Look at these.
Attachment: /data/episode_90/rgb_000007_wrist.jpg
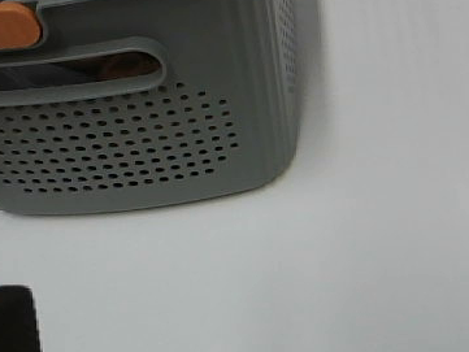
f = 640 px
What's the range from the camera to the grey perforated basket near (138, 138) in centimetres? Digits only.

39.5

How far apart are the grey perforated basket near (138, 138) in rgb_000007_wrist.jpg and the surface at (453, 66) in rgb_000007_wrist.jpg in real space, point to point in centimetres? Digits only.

26.2

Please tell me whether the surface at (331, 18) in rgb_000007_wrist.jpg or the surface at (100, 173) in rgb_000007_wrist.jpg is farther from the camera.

surface at (331, 18) in rgb_000007_wrist.jpg

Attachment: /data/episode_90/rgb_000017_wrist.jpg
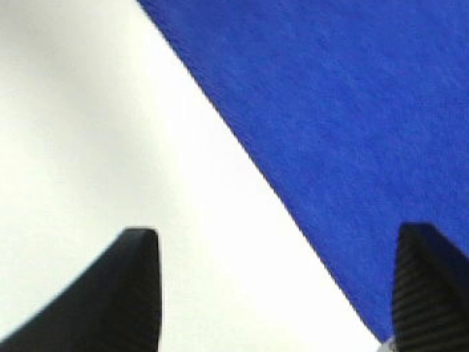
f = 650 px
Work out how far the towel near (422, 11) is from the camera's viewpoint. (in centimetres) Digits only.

24.8

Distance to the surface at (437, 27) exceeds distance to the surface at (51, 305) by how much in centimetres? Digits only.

15.9

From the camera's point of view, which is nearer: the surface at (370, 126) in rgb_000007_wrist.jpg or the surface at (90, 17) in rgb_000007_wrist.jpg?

surface at (90, 17) in rgb_000007_wrist.jpg

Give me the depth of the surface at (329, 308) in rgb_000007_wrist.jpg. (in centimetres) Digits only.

39.0

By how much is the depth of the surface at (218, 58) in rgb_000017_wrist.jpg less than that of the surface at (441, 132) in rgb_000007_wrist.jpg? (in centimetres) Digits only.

22.0

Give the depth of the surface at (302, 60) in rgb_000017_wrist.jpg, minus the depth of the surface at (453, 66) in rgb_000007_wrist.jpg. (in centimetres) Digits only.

-25.1

